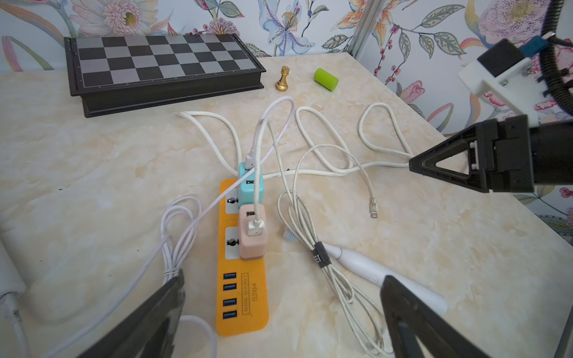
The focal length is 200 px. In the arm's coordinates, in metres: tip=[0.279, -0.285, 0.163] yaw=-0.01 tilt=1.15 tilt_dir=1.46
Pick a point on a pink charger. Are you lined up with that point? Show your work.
Pink charger: at (252, 239)
Going straight down, the gripper lands at: (255, 315)
Error right in the picture ≈ -0.013 m
Error up in the picture ≈ 0.052 m
Picture right, in the arm's axes = (cos(yaw), sin(yaw)) = (cos(-0.01), sin(-0.01)) = (1.000, -0.010)
Picture up, in the arm's axes = (-sin(yaw), cos(yaw)) = (0.010, 1.000)
Move = error right × picture right + error up × picture up = -0.013 × (1.000, -0.010) + 0.052 × (0.010, 1.000) = (-0.012, 0.052) m
New position = tip + move = (0.279, -0.285) + (-0.012, 0.052) = (0.267, -0.233) m
Length of the move = √((-0.012)² + 0.052²) = 0.053 m
Lined up (within 0.02 m)? 0.053 ≥ 0.02, so no
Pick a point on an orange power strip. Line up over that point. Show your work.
Orange power strip: at (242, 297)
Going straight down, the gripper lands at: (255, 315)
Error right in the picture ≈ -0.014 m
Error up in the picture ≈ 0.013 m
Picture right, in the arm's axes = (cos(yaw), sin(yaw)) = (cos(-0.01), sin(-0.01)) = (1.000, -0.010)
Picture up, in the arm's axes = (-sin(yaw), cos(yaw)) = (0.010, 1.000)
Move = error right × picture right + error up × picture up = -0.014 × (1.000, -0.010) + 0.013 × (0.010, 1.000) = (-0.014, 0.013) m
New position = tip + move = (0.279, -0.285) + (-0.014, 0.013) = (0.265, -0.272) m
Length of the move = √((-0.014)² + 0.013²) = 0.019 m
Lined up to begin with (within 0.02 m)? 0.019 < 0.02, so yes
